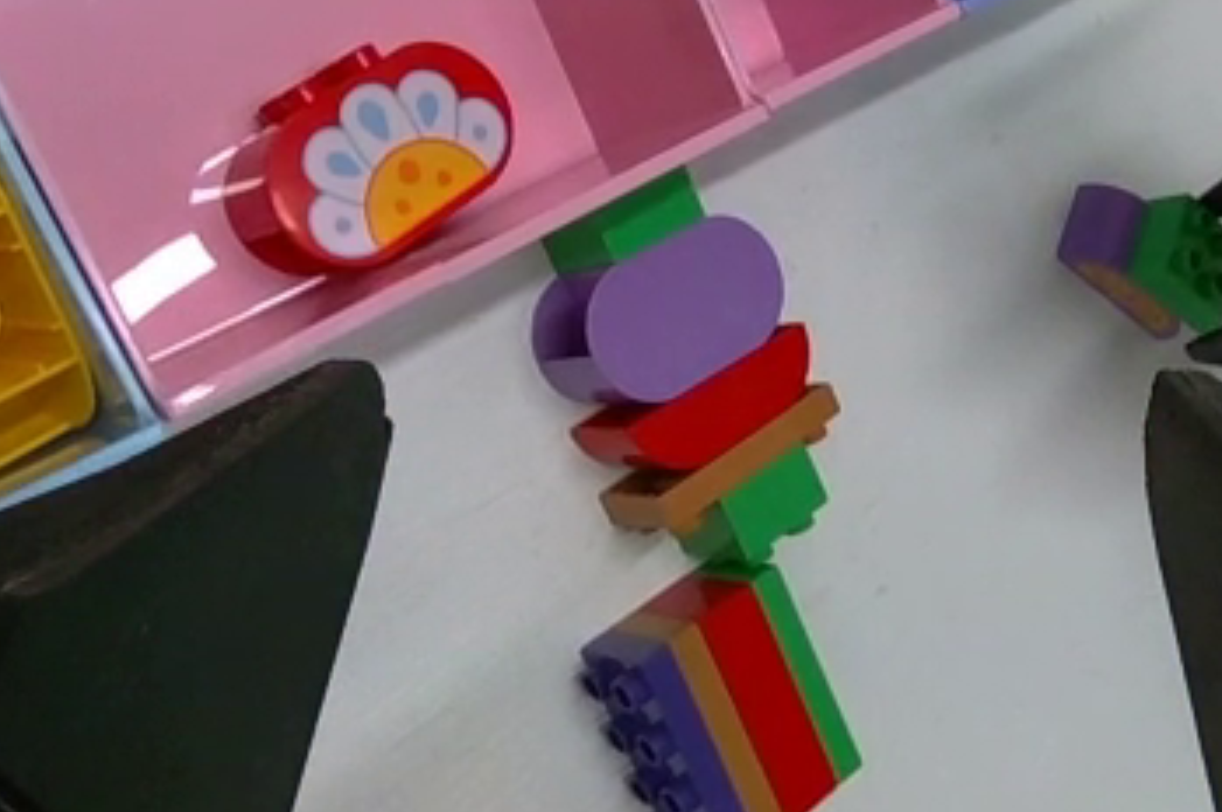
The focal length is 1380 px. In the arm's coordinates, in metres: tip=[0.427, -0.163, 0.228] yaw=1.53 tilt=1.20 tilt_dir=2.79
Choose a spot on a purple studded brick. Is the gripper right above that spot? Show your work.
Purple studded brick: pixel (649, 327)
Spot straight below the gripper: (219, 463)
Gap right in the picture ~ 0.095 m
Gap up in the picture ~ 0.037 m
Picture right, in the arm's axes = (cos(yaw), sin(yaw)) = (cos(1.53), sin(1.53)) = (0.041, 0.999)
Picture up, in the arm's axes = (-sin(yaw), cos(yaw)) = (-0.999, 0.041)
Move = gap right * picture right + gap up * picture up = 0.095 * (0.041, 0.999) + 0.037 * (-0.999, 0.041) = (-0.033, 0.096) m
Target = tip + move = (0.427, -0.163) + (-0.033, 0.096) = (0.394, -0.067) m
Length of the move = sqrt((-0.033)**2 + 0.096**2) = 0.102 m
Lined up (within 0.02 m)? 0.102 >= 0.02, so no
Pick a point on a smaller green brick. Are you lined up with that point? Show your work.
Smaller green brick: pixel (1188, 250)
Spot straight below the gripper: (219, 463)
Gap right in the picture ~ 0.311 m
Gap up in the picture ~ 0.083 m
Picture right, in the arm's axes = (cos(yaw), sin(yaw)) = (cos(1.53), sin(1.53)) = (0.041, 0.999)
Picture up, in the arm's axes = (-sin(yaw), cos(yaw)) = (-0.999, 0.041)
Move = gap right * picture right + gap up * picture up = 0.311 * (0.041, 0.999) + 0.083 * (-0.999, 0.041) = (-0.070, 0.314) m
Target = tip + move = (0.427, -0.163) + (-0.070, 0.314) = (0.357, 0.151) m
Length of the move = sqrt((-0.070)**2 + 0.314**2) = 0.322 m
Lined up (within 0.02 m)? 0.322 >= 0.02, so no
